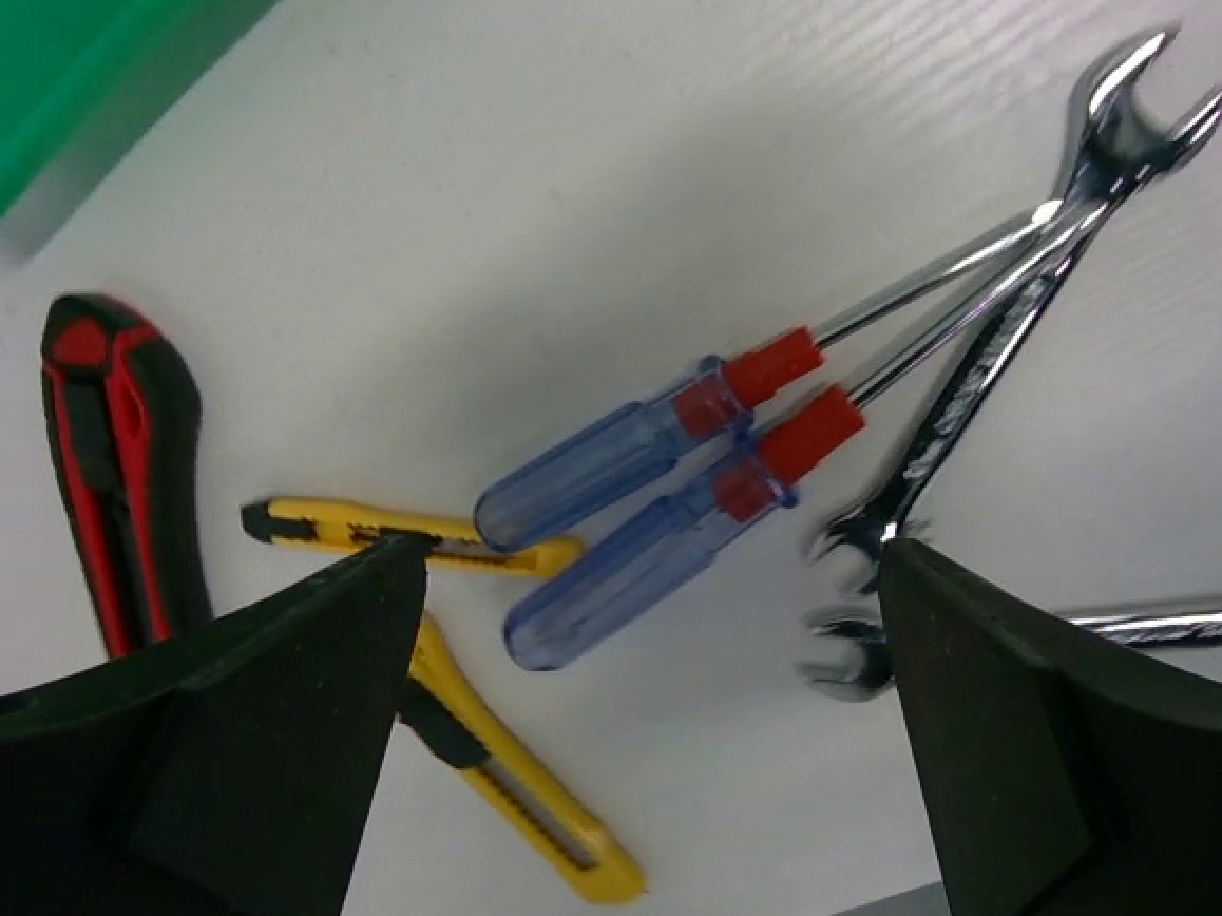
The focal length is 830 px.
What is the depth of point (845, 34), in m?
0.18
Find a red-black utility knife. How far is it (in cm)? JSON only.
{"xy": [115, 454], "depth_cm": 23.3}
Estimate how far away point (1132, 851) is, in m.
0.07
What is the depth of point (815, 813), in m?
0.26
